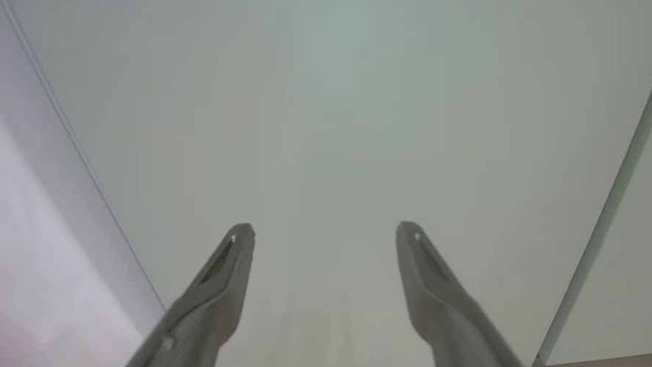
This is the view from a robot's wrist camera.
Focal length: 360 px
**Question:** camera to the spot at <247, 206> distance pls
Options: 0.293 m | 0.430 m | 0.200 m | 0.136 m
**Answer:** 0.293 m

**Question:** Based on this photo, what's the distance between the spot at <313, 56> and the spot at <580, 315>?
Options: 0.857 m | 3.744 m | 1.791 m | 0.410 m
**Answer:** 0.410 m

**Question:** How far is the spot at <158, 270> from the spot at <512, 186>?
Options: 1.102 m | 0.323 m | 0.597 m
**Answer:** 0.323 m

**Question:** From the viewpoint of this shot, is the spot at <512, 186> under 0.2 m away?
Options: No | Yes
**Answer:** No

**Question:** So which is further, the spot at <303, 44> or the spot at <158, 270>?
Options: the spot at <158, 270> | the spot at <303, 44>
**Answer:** the spot at <158, 270>

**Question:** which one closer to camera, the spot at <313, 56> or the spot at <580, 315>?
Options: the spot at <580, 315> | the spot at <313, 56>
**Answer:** the spot at <313, 56>

